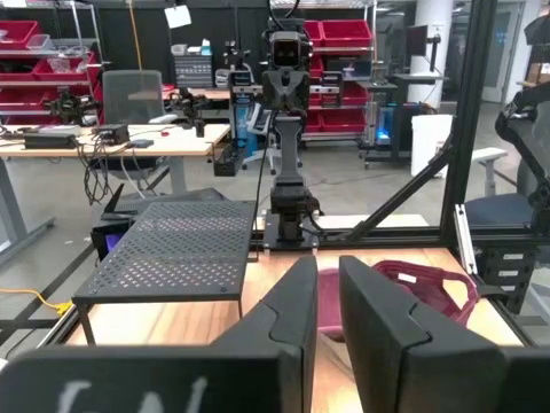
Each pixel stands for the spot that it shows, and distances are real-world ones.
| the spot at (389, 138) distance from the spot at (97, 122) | 118 in. |
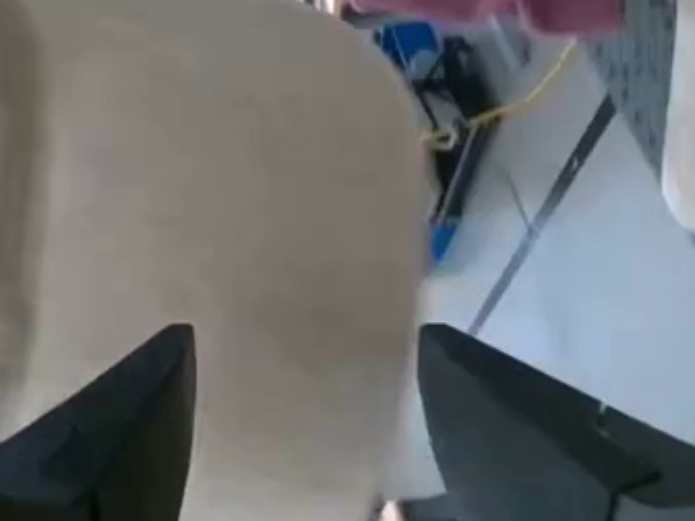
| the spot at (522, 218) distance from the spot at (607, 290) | 25 in. |
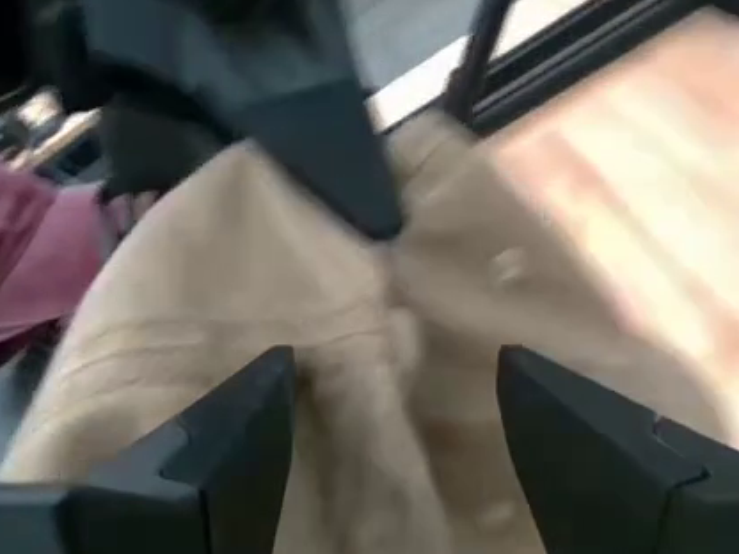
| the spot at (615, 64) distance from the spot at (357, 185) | 18 in. |
